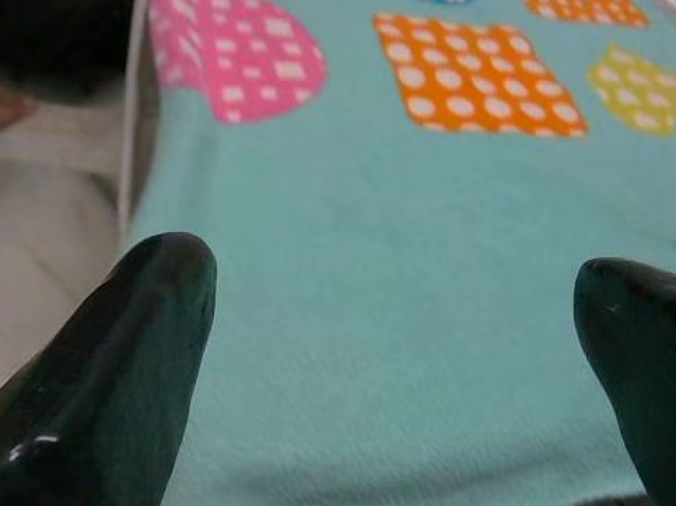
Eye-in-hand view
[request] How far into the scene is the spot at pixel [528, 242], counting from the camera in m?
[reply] 0.318
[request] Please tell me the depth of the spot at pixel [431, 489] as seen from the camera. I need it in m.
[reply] 0.236
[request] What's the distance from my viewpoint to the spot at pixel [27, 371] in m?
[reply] 0.065
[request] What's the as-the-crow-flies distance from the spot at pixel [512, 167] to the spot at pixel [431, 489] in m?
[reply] 0.209
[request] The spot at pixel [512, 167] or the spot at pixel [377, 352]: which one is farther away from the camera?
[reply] spot at pixel [512, 167]
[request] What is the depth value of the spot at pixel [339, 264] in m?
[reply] 0.281
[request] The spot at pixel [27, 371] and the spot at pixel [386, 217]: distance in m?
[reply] 0.252
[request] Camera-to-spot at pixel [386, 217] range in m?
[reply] 0.308
